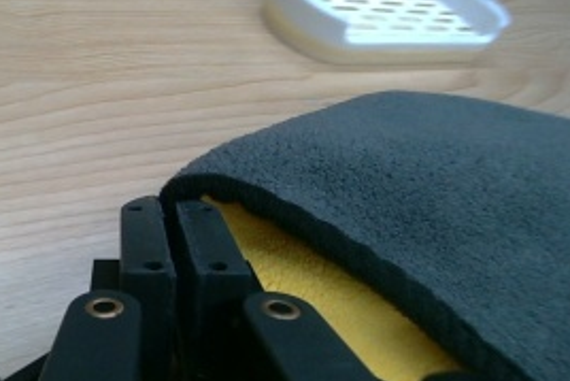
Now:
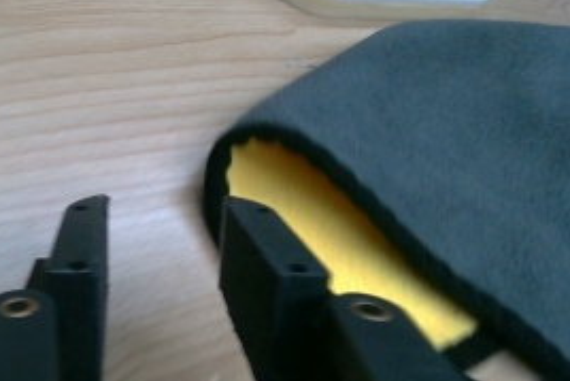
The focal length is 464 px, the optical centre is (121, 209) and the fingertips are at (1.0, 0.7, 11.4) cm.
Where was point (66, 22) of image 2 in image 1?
[119, 75]
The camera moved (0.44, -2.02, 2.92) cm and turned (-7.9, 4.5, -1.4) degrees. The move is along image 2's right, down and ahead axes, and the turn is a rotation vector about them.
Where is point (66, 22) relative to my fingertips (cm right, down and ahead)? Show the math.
Match in image 1: (119, 75)
Lens distortion: small
Without the rotation = (119, 75) rotated by (7.9, -4.5, 1.4) degrees = (86, 1)
Disparity in y = 1 − 22 = -21 px
Pixels from centre = 1 − 209 = -208 px
Depth = (focal length × move down − pixels from centre × move ahead) / disparity = (464 × (-2.02) − (-208) × 2.92) / (-21) = (-937.28 − (-607.36)) / (-21) = -329.92 / (-21) = 15.7 cm
Right of the camera = (x − centre x) × depth / focal length = (66 − 121) × 15.7 / 464 = -1.9 cm
Down from the camera = (y − centre y) × depth / focal length = (22 − 209) × 15.7 / 464 = -6.3 cm
From the fingertips = (right, down, depth) − fingertips = (-1.9, -6.3, 15.7) − (1.0, 0.7, 11.4) = (-2.9, -7.0, 4.3) cm
Between the fingers? no
